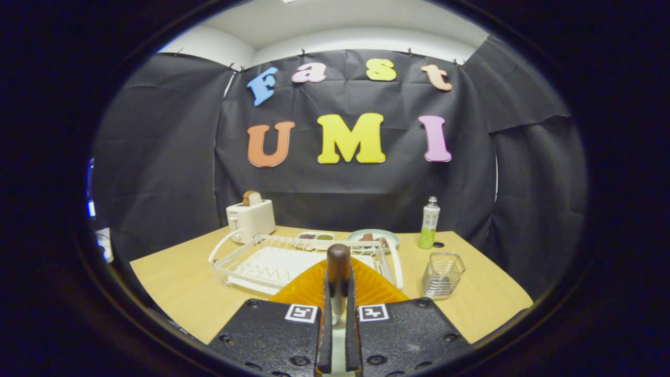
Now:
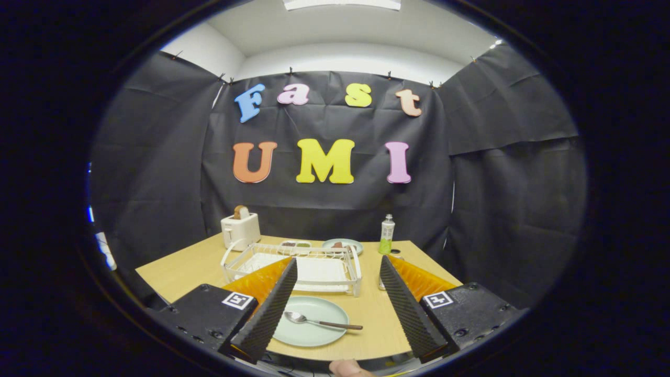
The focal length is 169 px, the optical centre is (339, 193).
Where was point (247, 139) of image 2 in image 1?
[262, 121]
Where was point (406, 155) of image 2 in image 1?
[443, 131]
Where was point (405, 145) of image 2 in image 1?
[441, 120]
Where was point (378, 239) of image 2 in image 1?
[418, 229]
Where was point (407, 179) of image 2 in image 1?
[447, 157]
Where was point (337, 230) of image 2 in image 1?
[368, 218]
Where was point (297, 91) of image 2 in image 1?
[312, 70]
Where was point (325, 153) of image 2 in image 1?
[350, 128]
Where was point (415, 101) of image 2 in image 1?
[443, 76]
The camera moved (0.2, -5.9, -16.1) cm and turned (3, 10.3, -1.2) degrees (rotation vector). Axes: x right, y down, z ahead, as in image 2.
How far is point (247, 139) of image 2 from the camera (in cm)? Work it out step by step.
Match in image 1: (262, 121)
Lens distortion: too large to triangulate
Depth ≈ 94.9 cm
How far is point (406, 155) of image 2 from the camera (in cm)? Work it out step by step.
Match in image 1: (443, 131)
Lens distortion: too large to triangulate
Depth ≈ 101.6 cm
